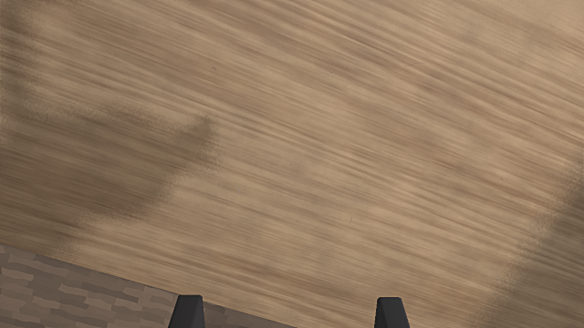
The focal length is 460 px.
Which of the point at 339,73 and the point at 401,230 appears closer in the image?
the point at 339,73

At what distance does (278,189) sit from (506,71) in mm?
259

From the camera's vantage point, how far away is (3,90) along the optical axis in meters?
0.438

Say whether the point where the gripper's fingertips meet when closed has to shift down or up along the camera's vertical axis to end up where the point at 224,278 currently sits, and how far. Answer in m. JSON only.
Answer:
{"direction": "down", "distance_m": 0.085}

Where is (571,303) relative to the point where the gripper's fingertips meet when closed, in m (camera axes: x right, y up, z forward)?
(0.348, -0.127, 0.435)

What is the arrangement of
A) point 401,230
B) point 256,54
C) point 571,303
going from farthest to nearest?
1. point 571,303
2. point 401,230
3. point 256,54

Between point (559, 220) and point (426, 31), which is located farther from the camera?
point (559, 220)

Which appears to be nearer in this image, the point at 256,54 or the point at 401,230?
the point at 256,54

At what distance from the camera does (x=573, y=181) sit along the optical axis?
0.511 metres

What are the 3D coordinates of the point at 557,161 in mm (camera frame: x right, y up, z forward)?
(287, 2, 500)

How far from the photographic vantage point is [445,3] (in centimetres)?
43.2

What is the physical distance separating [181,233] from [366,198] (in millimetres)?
205

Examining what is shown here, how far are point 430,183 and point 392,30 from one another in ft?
0.555

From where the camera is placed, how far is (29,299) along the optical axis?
132.6 centimetres

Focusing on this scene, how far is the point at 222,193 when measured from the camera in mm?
491

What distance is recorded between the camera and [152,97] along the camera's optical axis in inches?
17.65

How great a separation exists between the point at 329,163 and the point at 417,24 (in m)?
0.161

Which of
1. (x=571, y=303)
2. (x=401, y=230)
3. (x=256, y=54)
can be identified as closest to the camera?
(x=256, y=54)

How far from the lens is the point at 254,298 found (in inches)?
21.42

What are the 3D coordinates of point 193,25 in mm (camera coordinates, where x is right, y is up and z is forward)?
(-90, 127, 426)

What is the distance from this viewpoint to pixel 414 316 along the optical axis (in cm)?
56.8

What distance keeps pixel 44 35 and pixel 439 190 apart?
1.381 ft

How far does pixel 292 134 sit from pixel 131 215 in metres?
0.192

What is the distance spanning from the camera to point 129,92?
445 mm

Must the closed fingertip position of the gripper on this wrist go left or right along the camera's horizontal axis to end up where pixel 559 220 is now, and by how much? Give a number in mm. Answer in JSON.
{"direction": "right", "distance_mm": 306}

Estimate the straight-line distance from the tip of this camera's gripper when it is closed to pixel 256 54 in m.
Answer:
0.336

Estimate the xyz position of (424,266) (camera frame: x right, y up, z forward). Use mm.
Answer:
(155, -120, 541)
